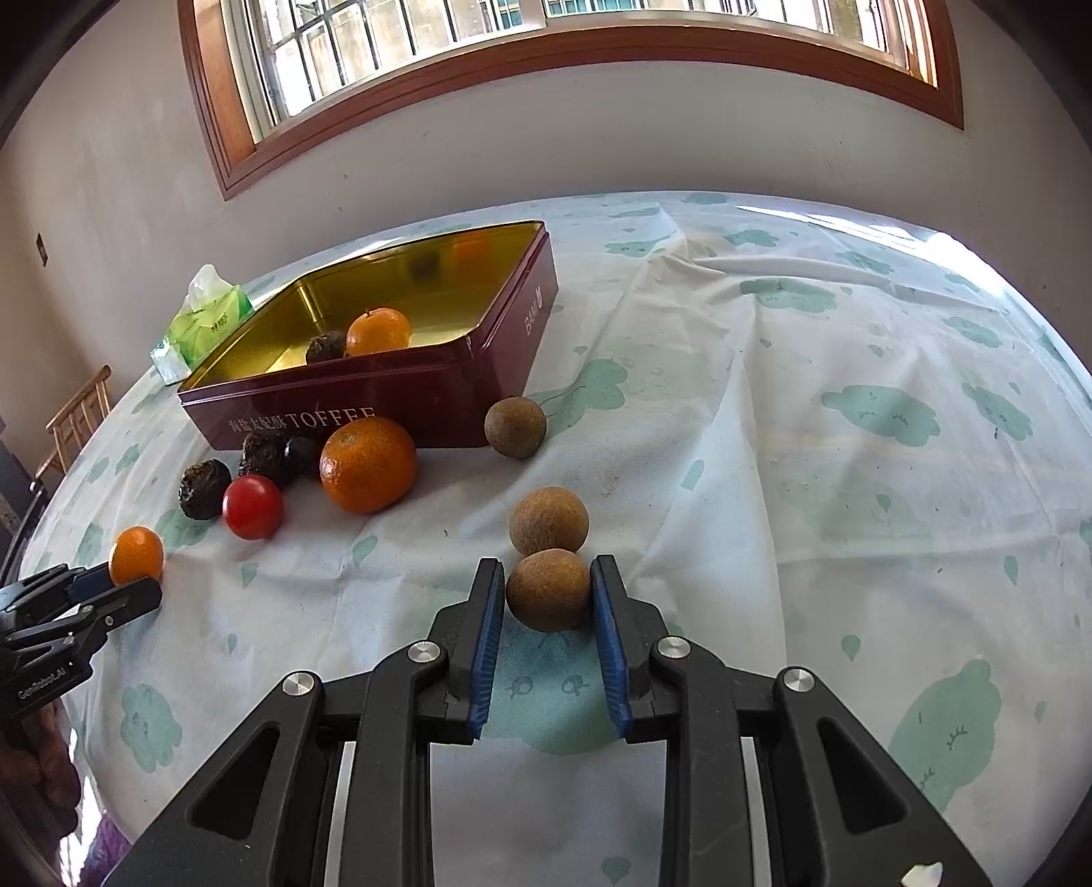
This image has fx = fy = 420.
A robot computes the horizontal offset from the cherry tomato at (252, 497) to the small round brown rough-skinned fruit at (547, 592) in image pixels, with x increasing rightward. Is that offset negative or positive?

positive

To set a cup at the far left of the pair in the image, next to which object should it go, the small round brown rough-skinned fruit at (547, 592) or the cherry tomato at (252, 497)?

the cherry tomato

If this photo were placed immediately to the left of another photo, would the mandarin at (369, 460) be closer to the join than to this photo's outer edge?

no

